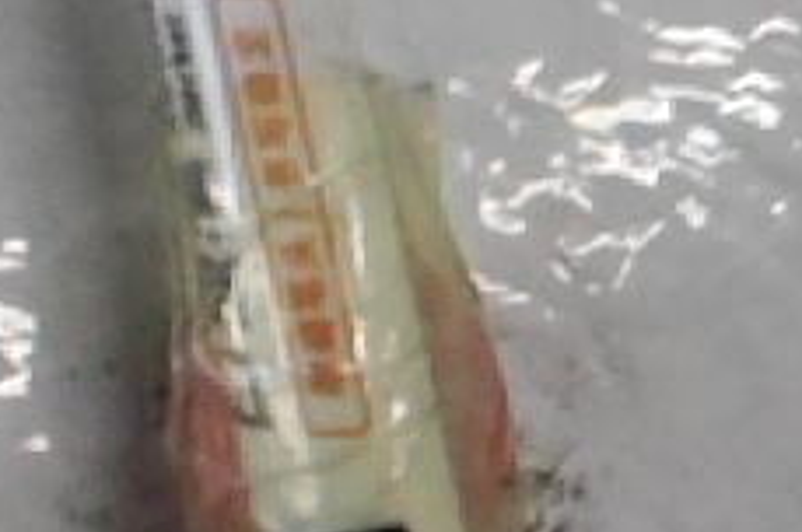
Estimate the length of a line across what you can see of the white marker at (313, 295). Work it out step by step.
Actual span ≈ 1.9 cm
Edges: (180, 316), (430, 277)
Span in pixels = √((430 − 180)² + (316 − 277)²) = 253 px
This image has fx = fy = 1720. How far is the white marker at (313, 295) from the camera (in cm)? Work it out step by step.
Distance from the camera = focal length × actual span / span in pixels = 1720 × 1.9 / 253 = 12.9 cm
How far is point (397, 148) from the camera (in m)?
0.138
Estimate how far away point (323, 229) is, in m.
0.124
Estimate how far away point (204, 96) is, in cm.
12.3
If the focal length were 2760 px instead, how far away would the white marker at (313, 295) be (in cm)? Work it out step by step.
Distance from the camera = focal length × actual span / span in pixels = 2760 × 1.9 / 253 = 20.7 cm
